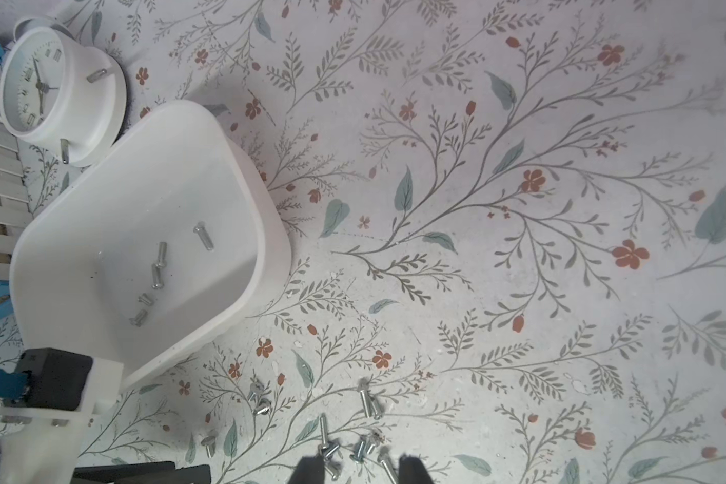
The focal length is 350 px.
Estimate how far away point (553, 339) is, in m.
0.237
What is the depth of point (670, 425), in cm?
21.5
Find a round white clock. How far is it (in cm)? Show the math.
Position in the image: (60, 90)
Edge pixels: (35, 144), (87, 47)
Size in the image = sqrt((87 - 35)**2 + (144 - 47)**2) = 110 px
True size ~ 10.0 cm
Depth = focal length * true size / size in the image = 350 * 10.0 / 110 = 31.8 cm
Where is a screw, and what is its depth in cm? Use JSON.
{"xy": [381, 460], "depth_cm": 26.1}
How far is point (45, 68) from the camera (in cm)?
33.6
